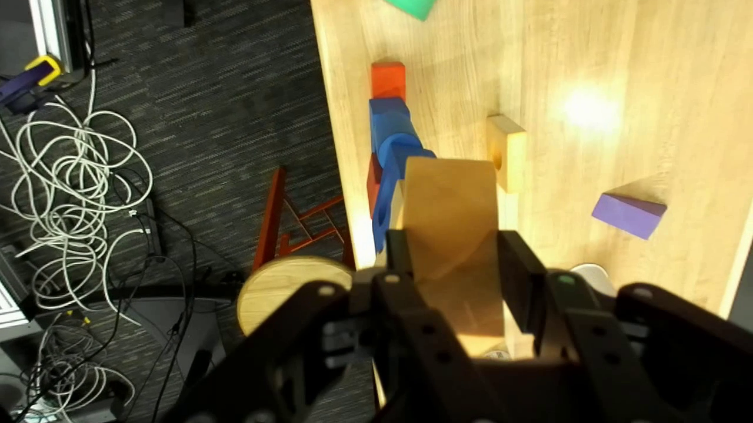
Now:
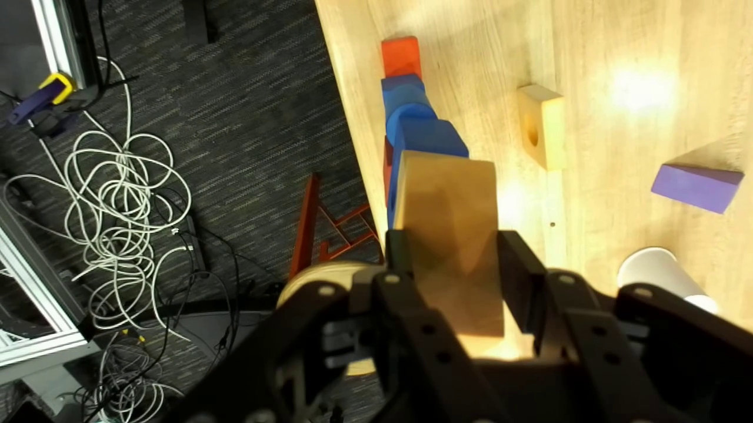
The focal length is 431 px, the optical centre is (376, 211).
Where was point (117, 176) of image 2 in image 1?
[75, 152]
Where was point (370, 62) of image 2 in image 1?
[359, 80]
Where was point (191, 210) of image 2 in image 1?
[151, 192]
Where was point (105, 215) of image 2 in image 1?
[57, 191]
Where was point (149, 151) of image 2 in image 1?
[111, 129]
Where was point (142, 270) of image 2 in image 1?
[93, 250]
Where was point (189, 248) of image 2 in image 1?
[146, 231]
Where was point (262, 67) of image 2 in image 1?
[237, 56]
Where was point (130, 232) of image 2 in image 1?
[84, 211]
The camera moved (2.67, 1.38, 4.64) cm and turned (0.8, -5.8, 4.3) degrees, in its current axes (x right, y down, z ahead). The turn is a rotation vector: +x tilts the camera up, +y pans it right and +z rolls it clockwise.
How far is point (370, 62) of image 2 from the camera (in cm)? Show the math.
Same point in image 1: (359, 80)
Lens distortion: small
With the camera's turn undone = (359, 80) rotated by (-0.8, 5.8, -4.3) degrees = (393, 87)
Shift in y = 87 - 62 = 25 px
Pixels from centre = 87 - 211 = -124 px
Depth = (focal length * move down - pixels from centre * move ahead) / shift = (431 * 1.38 - (-124) * 4.64) / 25 = (594.78 - (-575.36)) / 25 = 1170.14 / 25 = 46.8 cm
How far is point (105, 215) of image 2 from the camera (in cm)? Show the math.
Same point in image 1: (57, 191)
Lens distortion: small
With the camera's turn undone = (57, 191) rotated by (-0.8, 5.8, -4.3) degrees = (120, 219)
Shift in x = 120 - 105 = 15 px
Pixels from centre = 120 - 376 = -256 px
Depth = (focal length * move right - pixels from centre * move ahead) / shift = (431 * 2.67 - (-256) * 4.64) / 15 = (1150.77 - (-1187.84)) / 15 = 2338.61 / 15 = 155.9 cm
